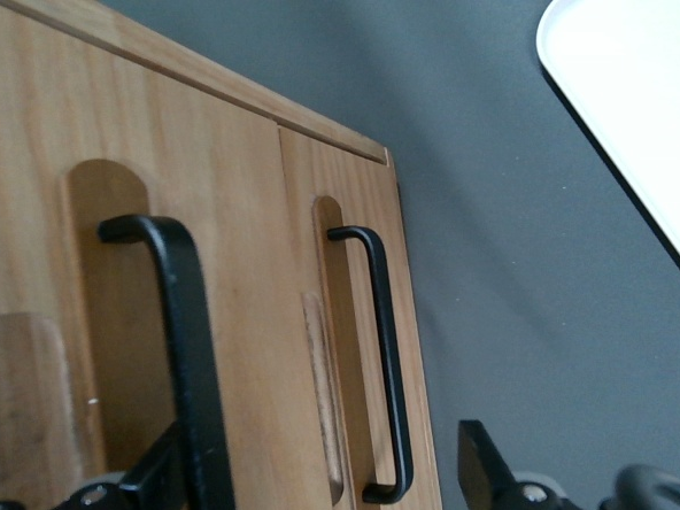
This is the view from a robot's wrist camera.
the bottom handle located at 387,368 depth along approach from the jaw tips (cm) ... 10.7
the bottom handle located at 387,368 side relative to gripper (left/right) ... right
